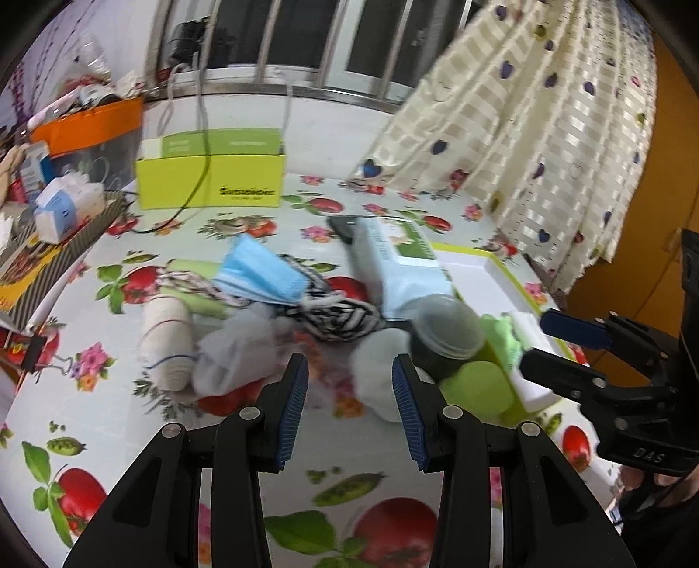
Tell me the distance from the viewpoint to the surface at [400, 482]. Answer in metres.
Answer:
0.164 metres, roughly.
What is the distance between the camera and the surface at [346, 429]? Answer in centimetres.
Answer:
The surface at [346, 429] sits about 19.2 centimetres away.
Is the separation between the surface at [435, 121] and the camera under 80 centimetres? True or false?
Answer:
true
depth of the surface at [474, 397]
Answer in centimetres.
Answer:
I'd say 16.7 centimetres.
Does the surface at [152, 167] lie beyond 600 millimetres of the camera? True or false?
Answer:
false
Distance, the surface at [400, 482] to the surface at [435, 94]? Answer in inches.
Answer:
I get 26.9 inches.
